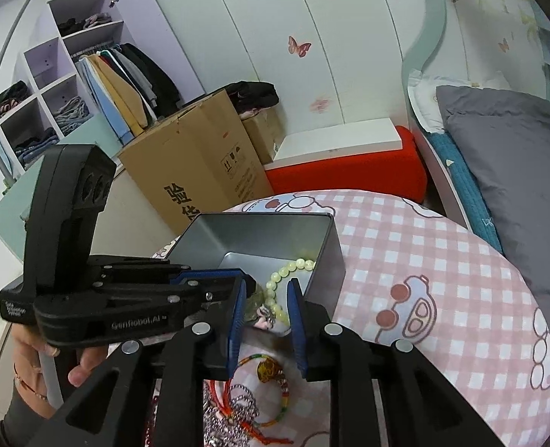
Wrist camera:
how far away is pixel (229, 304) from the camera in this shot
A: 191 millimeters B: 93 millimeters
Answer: B
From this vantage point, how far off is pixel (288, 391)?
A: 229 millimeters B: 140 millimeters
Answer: B
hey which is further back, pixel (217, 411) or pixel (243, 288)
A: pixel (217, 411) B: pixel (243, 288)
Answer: A
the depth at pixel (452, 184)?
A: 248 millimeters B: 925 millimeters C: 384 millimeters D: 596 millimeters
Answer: D
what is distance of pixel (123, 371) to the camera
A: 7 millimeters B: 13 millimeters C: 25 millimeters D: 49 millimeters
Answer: D
